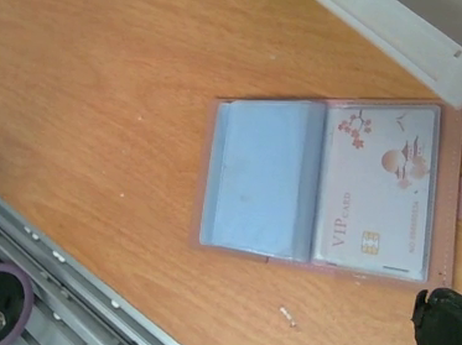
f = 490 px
State whether the slate-blue card holder at (257, 182) appears left or right of the gripper.

right

Side offset from my fingertips to the white card at (380, 189)?

10.5 centimetres to the right

How far to go forward till I'm level with the slate-blue card holder at (257, 182)?

19.1 centimetres

